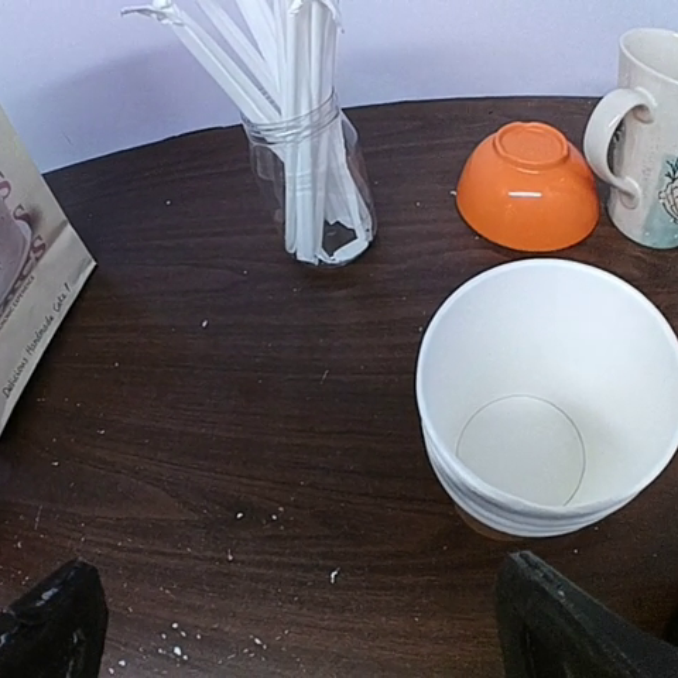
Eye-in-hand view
Does moving the cup to the image centre require increasing its x-coordinate?
No

Would panning the wrist camera slightly right bring the orange bowl at (528, 198) nearer the image centre?
Yes

To move the cup toward the frame edge it is already nearest, should the wrist yaw left or right?
Left

